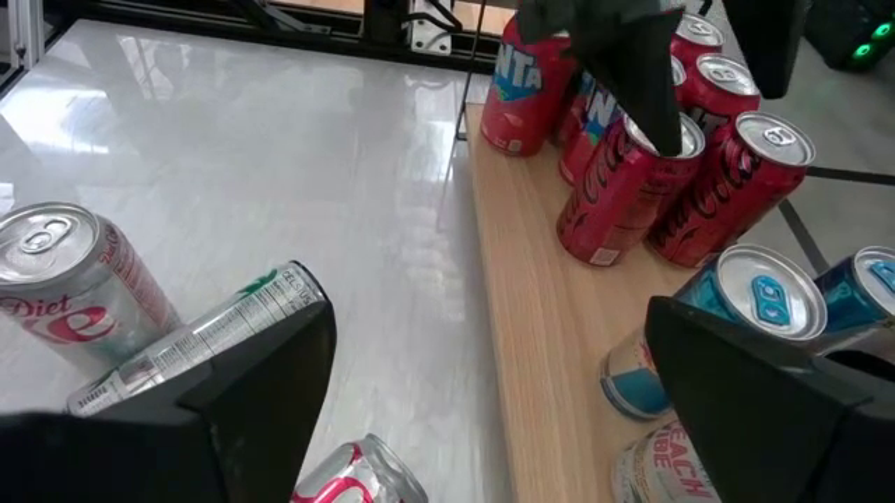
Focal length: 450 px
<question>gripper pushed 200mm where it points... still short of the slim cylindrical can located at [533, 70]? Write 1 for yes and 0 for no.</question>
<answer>1</answer>
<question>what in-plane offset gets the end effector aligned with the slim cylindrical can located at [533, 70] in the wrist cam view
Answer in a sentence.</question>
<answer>You point straight at the slim cylindrical can located at [533, 70] after moving 60mm right and 63mm up.</answer>
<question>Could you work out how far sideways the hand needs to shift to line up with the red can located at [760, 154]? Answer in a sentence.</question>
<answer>The lateral move that lines the hand up with the red can located at [760, 154] is 196mm right.</answer>
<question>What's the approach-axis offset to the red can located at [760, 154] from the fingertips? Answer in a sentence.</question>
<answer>The gripper's remaining advance to be level with the red can located at [760, 154] is 203mm.</answer>
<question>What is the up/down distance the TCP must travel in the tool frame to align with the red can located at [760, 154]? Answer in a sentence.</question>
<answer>The up/down offset of the red can located at [760, 154] from the tool axis, in the tool frame, is 11mm up.</answer>
